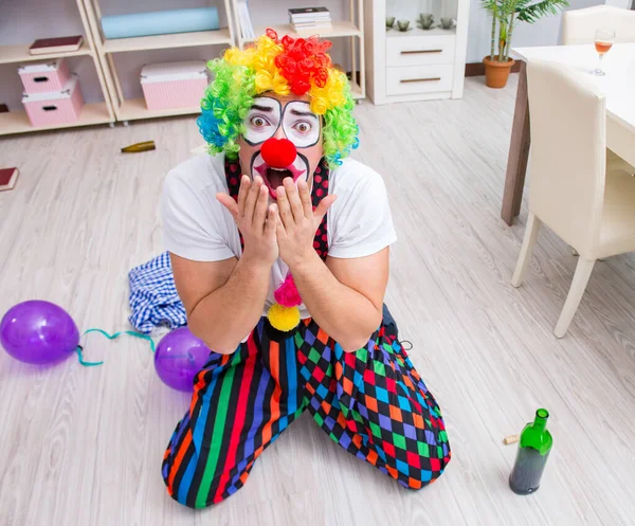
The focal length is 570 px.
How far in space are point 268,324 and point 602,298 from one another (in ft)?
3.81

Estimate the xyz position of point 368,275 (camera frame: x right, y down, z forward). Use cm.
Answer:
(10, 3, 116)

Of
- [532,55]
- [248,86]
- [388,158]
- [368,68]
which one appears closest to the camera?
[248,86]

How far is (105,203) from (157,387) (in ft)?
4.07

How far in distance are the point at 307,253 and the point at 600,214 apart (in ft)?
2.92

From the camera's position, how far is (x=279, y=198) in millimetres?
924

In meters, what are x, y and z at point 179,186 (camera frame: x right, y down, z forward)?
(-0.27, -0.15, 1.12)

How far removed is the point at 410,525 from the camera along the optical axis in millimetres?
1264

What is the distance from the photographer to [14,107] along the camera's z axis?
3.46 m

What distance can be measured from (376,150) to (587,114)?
162cm

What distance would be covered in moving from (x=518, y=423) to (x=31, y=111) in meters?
3.00

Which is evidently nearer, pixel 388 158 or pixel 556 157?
pixel 556 157

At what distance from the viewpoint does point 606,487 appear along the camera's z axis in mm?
1315

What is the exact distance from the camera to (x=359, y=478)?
1371mm

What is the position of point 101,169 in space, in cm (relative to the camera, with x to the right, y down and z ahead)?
(-111, -48, 289)

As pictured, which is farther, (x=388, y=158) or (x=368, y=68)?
(x=368, y=68)

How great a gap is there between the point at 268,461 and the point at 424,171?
5.55ft

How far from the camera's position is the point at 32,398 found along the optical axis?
1.62m

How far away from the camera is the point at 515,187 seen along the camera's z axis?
215cm

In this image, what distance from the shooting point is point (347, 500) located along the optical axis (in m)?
1.33

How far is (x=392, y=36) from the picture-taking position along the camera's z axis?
324cm

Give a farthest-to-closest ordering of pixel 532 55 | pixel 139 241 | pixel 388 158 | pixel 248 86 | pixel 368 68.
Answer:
pixel 368 68
pixel 388 158
pixel 139 241
pixel 532 55
pixel 248 86
